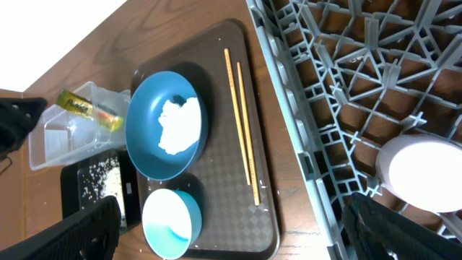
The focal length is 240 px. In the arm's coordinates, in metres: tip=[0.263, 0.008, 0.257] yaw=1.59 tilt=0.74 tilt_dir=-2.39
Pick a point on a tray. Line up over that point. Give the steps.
Tray: at (240, 234)
Going straight down, the gripper lands at: (323, 173)
Gap right in the picture ~ -0.141 m
Gap up in the picture ~ -0.110 m
Picture right, in the arm's axes = (cos(yaw), sin(yaw)) = (cos(1.59), sin(1.59)) = (-0.019, 1.000)
Picture up, in the arm's axes = (-sin(yaw), cos(yaw)) = (-1.000, -0.019)
Move = gap right * picture right + gap up * picture up = -0.141 * (-0.019, 1.000) + (-0.110) * (-1.000, -0.019) = (0.113, -0.139) m
Goal = tip + move = (0.263, 0.008) + (0.113, -0.139) = (0.376, -0.131) m
Length of the move = sqrt(0.113**2 + (-0.139)**2) = 0.179 m
Already lined up (within 0.02 m)? 0.179 >= 0.02, so no
